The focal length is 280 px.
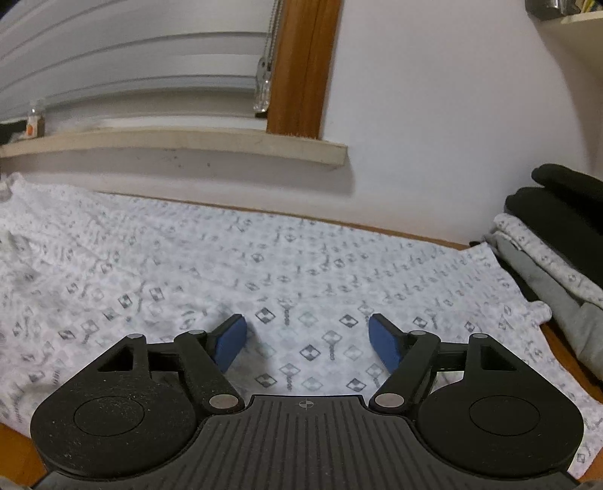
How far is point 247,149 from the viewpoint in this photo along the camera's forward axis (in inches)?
13.56

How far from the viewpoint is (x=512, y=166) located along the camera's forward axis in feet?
1.216

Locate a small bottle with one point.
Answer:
[32,124]

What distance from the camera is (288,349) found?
0.558 feet

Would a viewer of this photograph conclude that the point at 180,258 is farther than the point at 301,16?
No

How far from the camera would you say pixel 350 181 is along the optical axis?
396 mm

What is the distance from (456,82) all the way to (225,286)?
0.416m

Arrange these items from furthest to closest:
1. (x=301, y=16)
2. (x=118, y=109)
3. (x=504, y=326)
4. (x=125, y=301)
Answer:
(x=118, y=109), (x=301, y=16), (x=504, y=326), (x=125, y=301)

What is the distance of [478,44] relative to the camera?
289 millimetres

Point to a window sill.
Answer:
(181, 145)

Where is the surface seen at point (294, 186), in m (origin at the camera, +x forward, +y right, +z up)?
(0.401, -0.020, 0.097)

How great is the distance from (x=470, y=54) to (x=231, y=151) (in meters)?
0.402

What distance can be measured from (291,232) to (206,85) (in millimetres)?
300

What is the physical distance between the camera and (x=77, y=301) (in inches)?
6.17

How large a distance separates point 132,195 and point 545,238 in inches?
25.33

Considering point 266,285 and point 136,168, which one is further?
point 136,168

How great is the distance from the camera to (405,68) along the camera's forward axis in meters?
0.319

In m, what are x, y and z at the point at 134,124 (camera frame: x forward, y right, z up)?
(0.431, -0.340, 0.252)

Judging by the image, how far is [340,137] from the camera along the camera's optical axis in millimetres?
367
